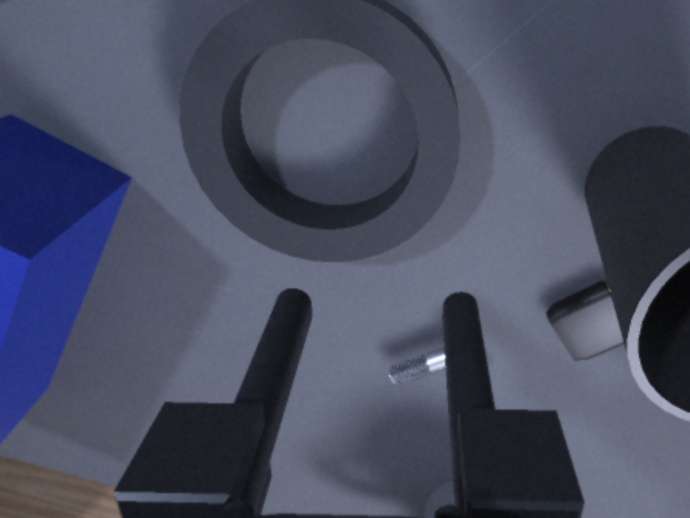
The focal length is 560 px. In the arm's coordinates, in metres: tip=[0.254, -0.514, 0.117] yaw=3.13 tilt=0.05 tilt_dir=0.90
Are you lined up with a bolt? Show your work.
Bolt: pixel (417, 366)
Going straight down, the gripper lands at: (393, 210)
Gap right in the picture ≈ 0.011 m
Gap up in the picture ≈ -0.093 m
Picture right, in the arm's axes = (cos(yaw), sin(yaw)) = (cos(3.13), sin(3.13)) = (-1.000, 0.012)
Picture up, in the arm's axes = (-sin(yaw), cos(yaw)) = (-0.012, -1.000)
Move = gap right × picture right + gap up × picture up = 0.011 × (-1.000, 0.012) + (-0.093) × (-0.012, -1.000) = (-0.010, 0.093) m
Goal = tip + move = (0.254, -0.514) + (-0.010, 0.093) = (0.244, -0.421) m
Length of the move = √((-0.010)² + 0.093²) = 0.094 m
Lined up (within 0.02 m)? 0.094 ≥ 0.02, so no
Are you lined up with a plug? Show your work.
Plug: pixel (586, 321)
Going straight down, the gripper lands at: (393, 210)
Gap right in the picture ≈ 0.091 m
Gap up in the picture ≈ -0.062 m
Picture right, in the arm's axes = (cos(yaw), sin(yaw)) = (cos(3.13), sin(3.13)) = (-1.000, 0.012)
Picture up, in the arm's axes = (-sin(yaw), cos(yaw)) = (-0.012, -1.000)
Move = gap right × picture right + gap up × picture up = 0.091 × (-1.000, 0.012) + (-0.062) × (-0.012, -1.000) = (-0.090, 0.063) m
Goal = tip + move = (0.254, -0.514) + (-0.090, 0.063) = (0.164, -0.451) m
Length of the move = √((-0.090)² + 0.063²) = 0.110 m
Lined up (within 0.02 m)? 0.110 ≥ 0.02, so no
